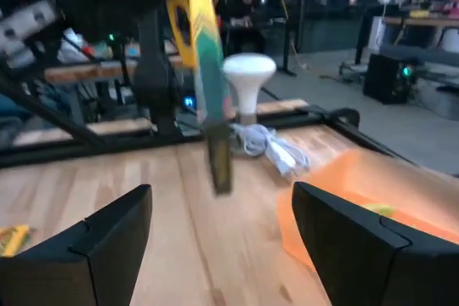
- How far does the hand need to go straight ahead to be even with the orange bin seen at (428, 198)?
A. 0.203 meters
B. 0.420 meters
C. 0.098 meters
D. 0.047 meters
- A
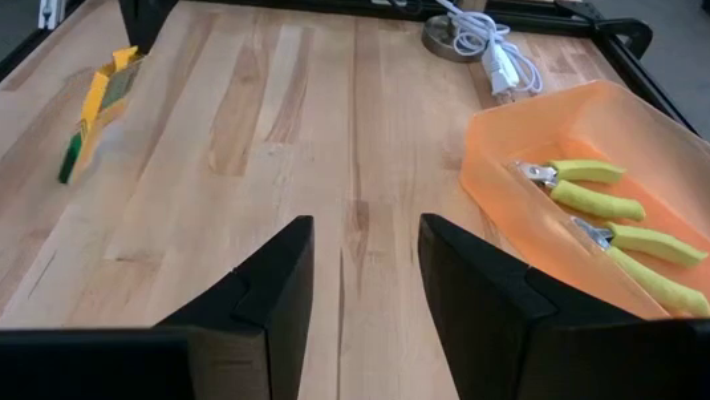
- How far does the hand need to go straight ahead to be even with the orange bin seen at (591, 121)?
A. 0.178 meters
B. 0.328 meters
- B
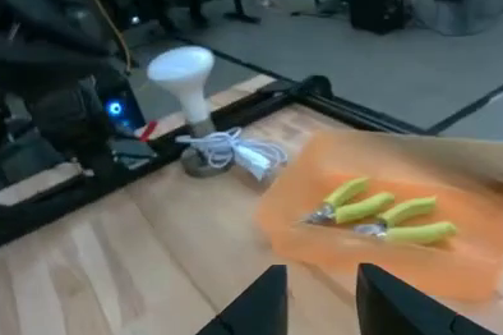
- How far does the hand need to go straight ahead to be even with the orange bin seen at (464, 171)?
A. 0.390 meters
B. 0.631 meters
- A
